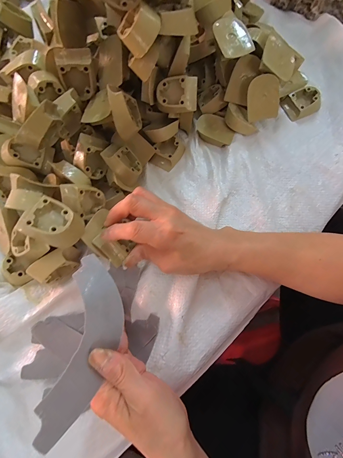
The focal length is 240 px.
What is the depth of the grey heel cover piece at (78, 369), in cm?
18.8
